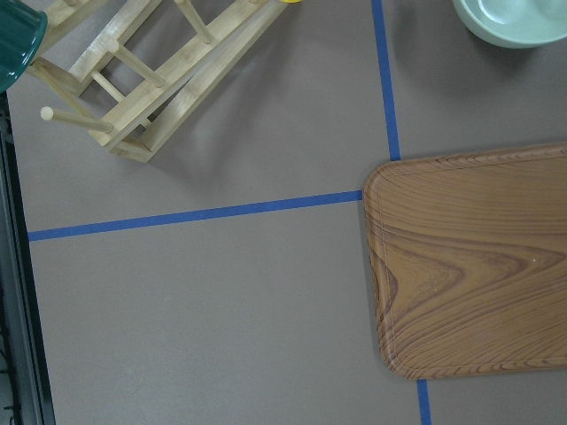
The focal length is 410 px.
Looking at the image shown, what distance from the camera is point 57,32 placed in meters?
0.342

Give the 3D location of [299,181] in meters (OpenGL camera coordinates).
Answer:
(0.016, 0.033, -0.417)

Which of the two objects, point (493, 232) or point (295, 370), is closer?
point (493, 232)

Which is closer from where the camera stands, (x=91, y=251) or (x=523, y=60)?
(x=523, y=60)

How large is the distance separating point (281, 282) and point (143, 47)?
0.282 metres

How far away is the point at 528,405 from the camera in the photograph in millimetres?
403

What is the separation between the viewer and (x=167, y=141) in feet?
1.396

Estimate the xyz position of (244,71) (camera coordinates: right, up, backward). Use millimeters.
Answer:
(-40, 146, -418)

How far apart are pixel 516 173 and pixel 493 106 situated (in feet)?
0.226

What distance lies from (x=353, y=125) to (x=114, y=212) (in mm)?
262

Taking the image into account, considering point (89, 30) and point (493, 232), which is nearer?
point (493, 232)

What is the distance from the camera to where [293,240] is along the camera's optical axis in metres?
0.418

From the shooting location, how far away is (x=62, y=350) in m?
0.442

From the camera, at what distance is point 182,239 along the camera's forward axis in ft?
1.404

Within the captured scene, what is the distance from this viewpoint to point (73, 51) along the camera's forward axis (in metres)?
0.434

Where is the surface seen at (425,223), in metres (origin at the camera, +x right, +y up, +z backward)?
(0.136, -0.008, -0.395)

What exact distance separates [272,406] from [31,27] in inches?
15.70

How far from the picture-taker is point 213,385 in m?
0.429

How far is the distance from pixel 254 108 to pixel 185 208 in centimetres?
12.5

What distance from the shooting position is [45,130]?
43.7 centimetres

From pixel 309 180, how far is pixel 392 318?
15.8 centimetres
